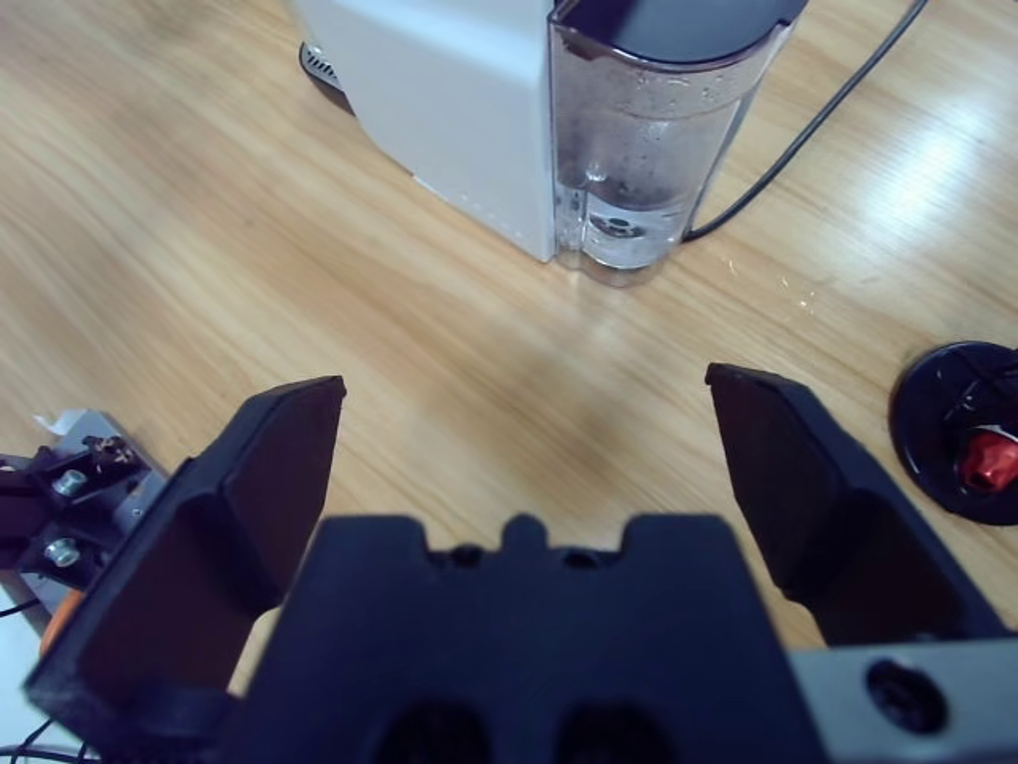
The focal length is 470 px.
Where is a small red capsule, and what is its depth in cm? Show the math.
Position in the image: (986, 459)
Endpoints: (986, 432), (986, 491)
Apparent size = 491 - 432 = 59 px
Actual size: about 3.1 cm
Depth = focal length * actual size / apparent size = 470 * 3.1 / 59 = 24.7 cm
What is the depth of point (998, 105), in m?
0.329
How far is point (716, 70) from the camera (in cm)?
16.0
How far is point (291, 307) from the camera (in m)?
0.337
